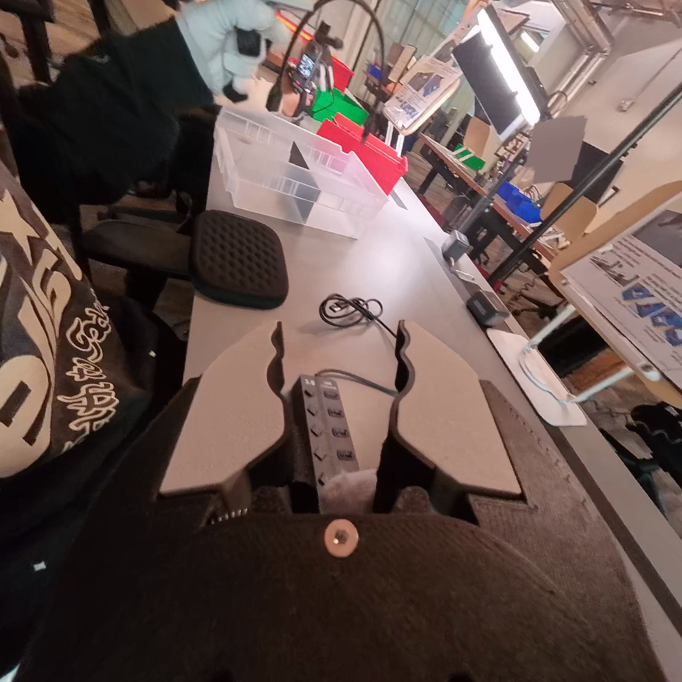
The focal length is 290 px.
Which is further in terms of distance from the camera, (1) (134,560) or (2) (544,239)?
(2) (544,239)

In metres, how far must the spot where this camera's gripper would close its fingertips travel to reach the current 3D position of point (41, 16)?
0.609

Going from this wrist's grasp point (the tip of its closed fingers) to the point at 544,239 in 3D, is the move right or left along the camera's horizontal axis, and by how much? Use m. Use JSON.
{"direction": "right", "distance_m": 1.318}

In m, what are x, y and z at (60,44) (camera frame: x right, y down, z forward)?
(-2.098, -2.215, 2.138)

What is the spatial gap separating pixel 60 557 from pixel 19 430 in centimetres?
11.1

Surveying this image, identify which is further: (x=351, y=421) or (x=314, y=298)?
(x=314, y=298)

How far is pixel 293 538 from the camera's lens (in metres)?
0.050

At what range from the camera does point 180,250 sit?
43.8 cm

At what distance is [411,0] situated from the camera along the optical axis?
4721 millimetres

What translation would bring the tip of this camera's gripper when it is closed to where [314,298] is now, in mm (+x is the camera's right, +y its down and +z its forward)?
(-40, -55, 288)

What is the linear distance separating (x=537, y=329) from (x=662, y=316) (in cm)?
286.3

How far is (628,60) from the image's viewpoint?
3911mm

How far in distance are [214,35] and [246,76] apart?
0.144 feet

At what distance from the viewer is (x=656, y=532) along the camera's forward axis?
0.455m

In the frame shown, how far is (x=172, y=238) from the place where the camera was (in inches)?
17.55

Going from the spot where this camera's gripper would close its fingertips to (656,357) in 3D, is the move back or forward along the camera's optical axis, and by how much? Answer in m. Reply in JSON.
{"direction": "forward", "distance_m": 0.281}

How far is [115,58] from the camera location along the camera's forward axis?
1.002 feet

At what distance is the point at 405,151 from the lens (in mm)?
4166

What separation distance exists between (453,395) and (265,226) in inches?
18.09

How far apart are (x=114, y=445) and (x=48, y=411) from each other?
61 mm

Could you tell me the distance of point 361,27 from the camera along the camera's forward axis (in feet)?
15.747

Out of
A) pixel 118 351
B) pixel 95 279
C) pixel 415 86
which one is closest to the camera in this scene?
pixel 118 351

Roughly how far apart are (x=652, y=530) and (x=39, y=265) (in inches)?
32.99

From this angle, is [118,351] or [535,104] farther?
[535,104]

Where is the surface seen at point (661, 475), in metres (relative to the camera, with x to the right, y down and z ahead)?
(2.420, 1.011, 2.158)

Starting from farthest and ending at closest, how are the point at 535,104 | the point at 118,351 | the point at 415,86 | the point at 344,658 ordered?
the point at 415,86 > the point at 535,104 > the point at 118,351 > the point at 344,658

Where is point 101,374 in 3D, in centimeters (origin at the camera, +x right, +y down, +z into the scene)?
(-21.3, 3.0, 25.4)
